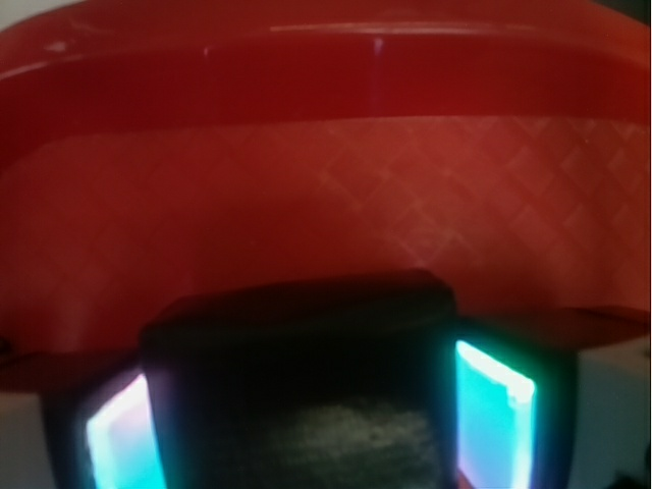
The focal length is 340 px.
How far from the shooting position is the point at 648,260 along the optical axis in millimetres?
71

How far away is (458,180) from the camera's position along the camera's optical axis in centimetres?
7.0

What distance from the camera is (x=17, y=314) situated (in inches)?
2.66

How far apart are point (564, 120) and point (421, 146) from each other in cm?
3.4

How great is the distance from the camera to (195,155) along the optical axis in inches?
2.70

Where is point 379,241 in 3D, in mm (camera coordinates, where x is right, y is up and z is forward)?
(15, 2, 70)

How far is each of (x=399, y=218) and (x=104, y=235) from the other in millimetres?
62

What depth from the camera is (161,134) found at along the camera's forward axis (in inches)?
2.68

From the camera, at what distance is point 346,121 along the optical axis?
69 millimetres

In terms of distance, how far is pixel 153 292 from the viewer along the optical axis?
0.228 ft

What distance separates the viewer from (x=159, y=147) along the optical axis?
0.068 meters

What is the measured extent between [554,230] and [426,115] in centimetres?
3.8

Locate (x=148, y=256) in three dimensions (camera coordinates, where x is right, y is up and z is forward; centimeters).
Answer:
(-3.4, -0.1, 6.9)

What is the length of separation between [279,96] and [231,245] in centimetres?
3.1

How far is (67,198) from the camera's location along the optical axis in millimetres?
68

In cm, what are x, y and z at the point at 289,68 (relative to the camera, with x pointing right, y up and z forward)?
(-0.4, 3.3, 6.0)
